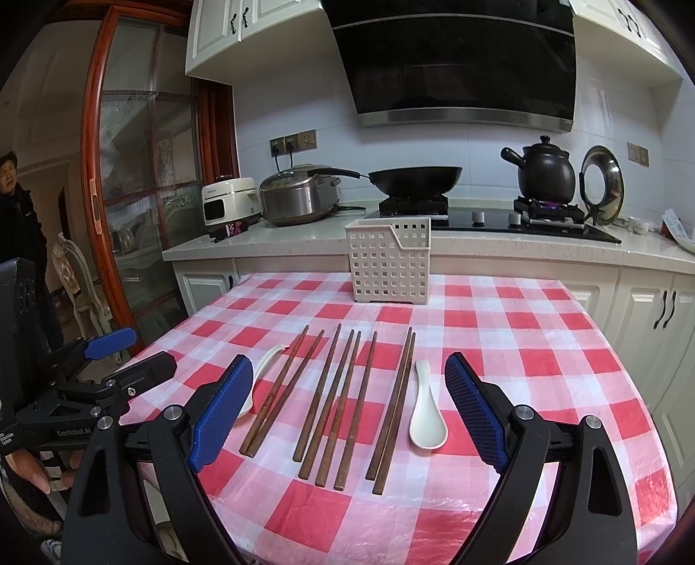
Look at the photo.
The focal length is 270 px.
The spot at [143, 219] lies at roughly 90cm from the camera.
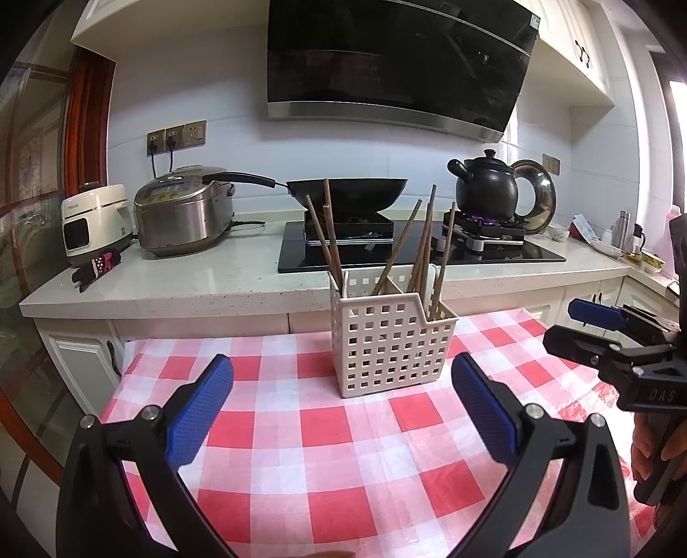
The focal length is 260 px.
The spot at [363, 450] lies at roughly 24cm from the camera.
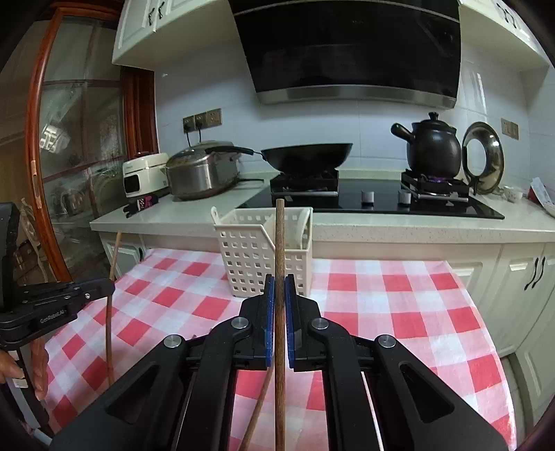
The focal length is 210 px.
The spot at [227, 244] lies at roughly 34cm from the camera.
